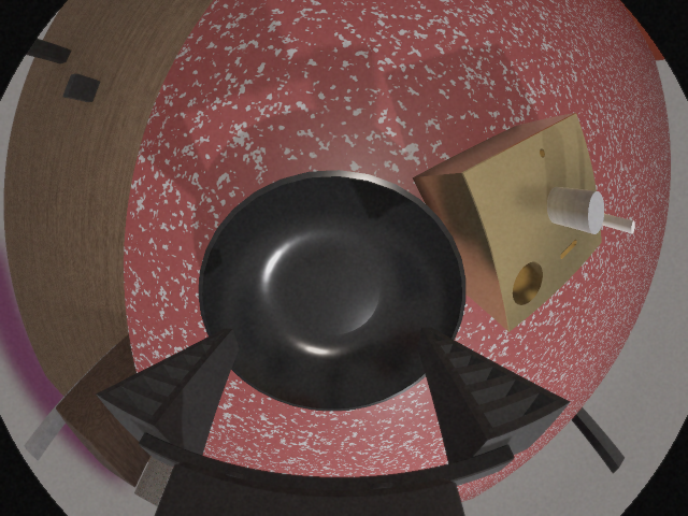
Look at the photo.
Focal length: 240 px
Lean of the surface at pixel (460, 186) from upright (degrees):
0
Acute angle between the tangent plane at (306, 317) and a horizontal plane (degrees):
0
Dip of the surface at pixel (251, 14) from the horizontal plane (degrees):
0
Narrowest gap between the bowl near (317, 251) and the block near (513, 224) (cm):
0.7
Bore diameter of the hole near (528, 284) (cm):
2.6
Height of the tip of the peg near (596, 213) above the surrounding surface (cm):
2.9
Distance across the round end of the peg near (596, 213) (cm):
2.1
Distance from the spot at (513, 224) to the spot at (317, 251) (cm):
11.8
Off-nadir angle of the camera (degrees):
17
